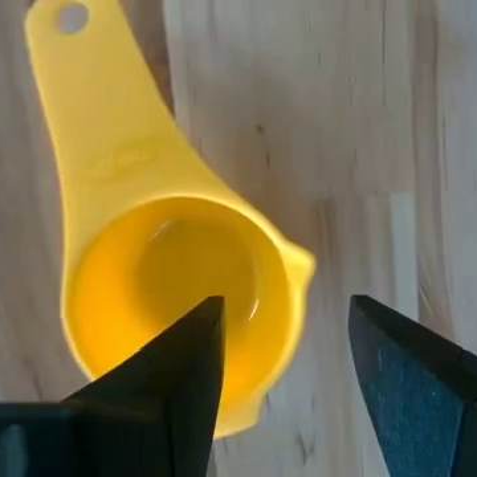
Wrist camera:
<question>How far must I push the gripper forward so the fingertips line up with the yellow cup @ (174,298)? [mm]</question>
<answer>52 millimeters.</answer>
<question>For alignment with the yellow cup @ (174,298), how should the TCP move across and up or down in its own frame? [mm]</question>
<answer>41 millimeters to the left, then 22 millimeters down.</answer>
